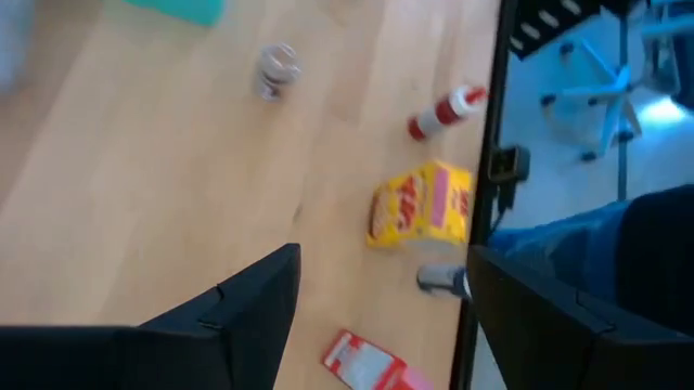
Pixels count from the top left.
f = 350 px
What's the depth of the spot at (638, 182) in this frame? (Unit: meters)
The depth is 2.03 m.

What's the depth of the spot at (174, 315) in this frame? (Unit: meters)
The depth is 0.06 m.

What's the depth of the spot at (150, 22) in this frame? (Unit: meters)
The depth is 0.35 m.

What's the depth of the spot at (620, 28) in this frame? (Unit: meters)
The depth is 2.22 m.

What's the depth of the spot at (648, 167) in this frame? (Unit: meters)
The depth is 2.10 m.

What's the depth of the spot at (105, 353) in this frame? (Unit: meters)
The depth is 0.04 m.

